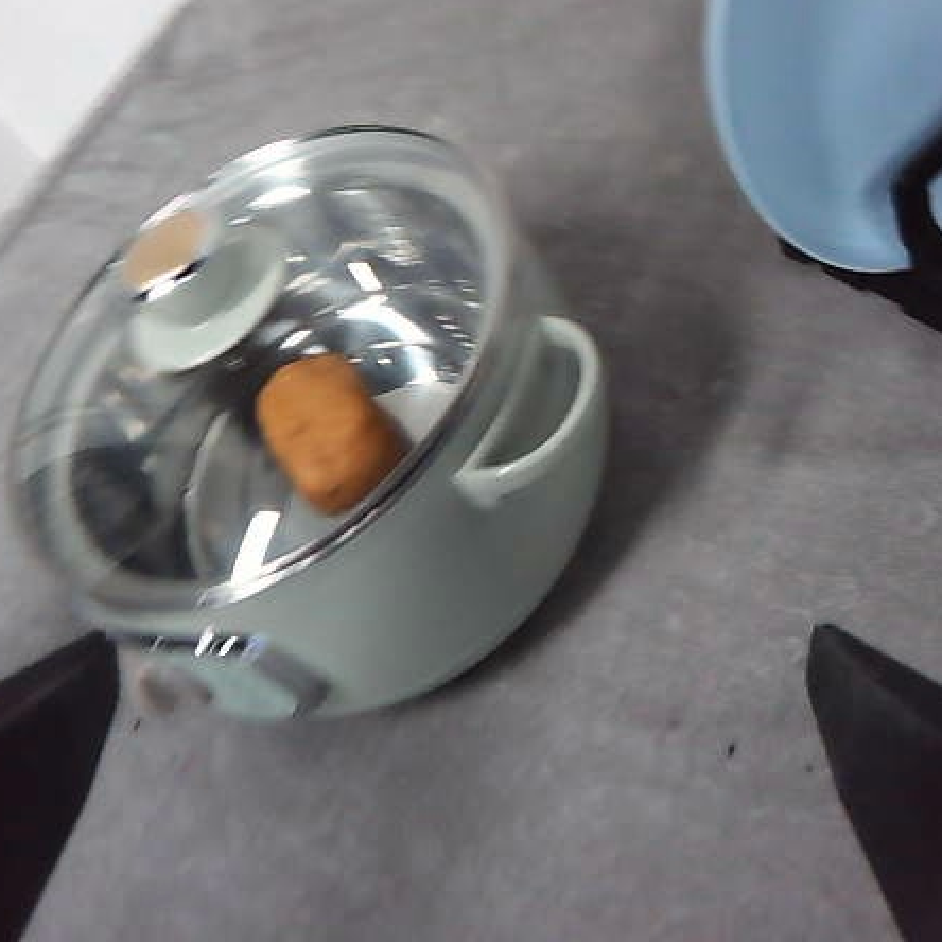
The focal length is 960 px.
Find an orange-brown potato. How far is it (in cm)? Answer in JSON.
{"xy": [325, 427], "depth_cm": 41.1}
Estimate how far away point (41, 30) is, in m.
1.217
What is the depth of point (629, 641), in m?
0.402
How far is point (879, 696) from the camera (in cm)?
10.3
